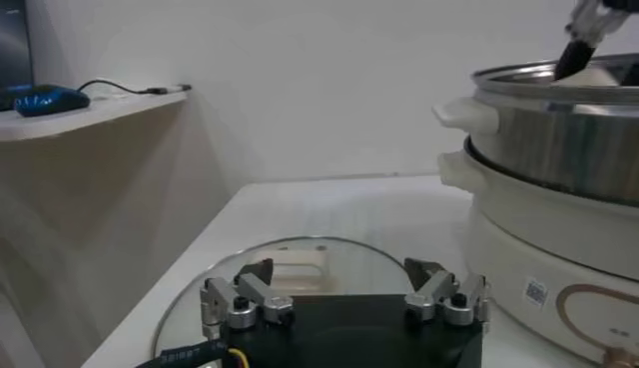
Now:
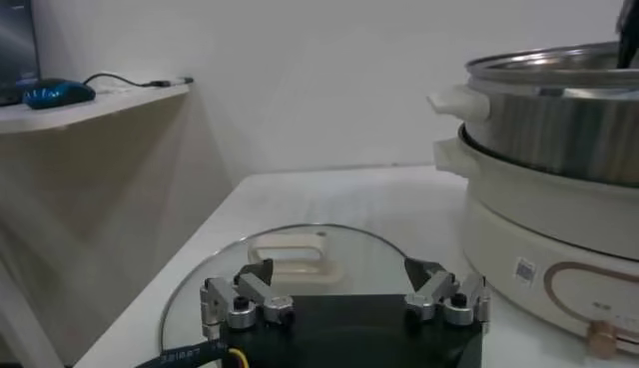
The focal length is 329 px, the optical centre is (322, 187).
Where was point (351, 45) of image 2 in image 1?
[352, 54]
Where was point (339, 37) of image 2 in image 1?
[340, 45]
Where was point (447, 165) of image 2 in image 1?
[453, 179]
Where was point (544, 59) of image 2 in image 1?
[551, 71]
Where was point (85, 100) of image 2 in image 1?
[79, 107]
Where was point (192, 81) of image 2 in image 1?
[189, 88]
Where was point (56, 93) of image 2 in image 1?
[48, 100]
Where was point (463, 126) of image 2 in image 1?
[469, 138]
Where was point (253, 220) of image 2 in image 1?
[250, 232]
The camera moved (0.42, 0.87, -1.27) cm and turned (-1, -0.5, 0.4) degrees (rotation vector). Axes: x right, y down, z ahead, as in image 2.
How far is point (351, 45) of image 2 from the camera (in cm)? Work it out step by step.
Match in image 1: (352, 54)
Lens distortion: small
With the camera's turn undone = (352, 54) rotated by (1, 0.5, -0.4) degrees = (354, 47)
Disparity in x = 354 - 351 = 3 px, too small to triangulate
Depth by eye ≈ 62.4 cm
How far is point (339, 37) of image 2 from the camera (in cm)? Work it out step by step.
Match in image 1: (340, 45)
Lens distortion: small
With the camera's turn undone = (340, 45) rotated by (1, 0.5, -0.4) degrees = (342, 38)
Disparity in x = 342 - 339 = 3 px, too small to triangulate
Depth by eye ≈ 62.2 cm
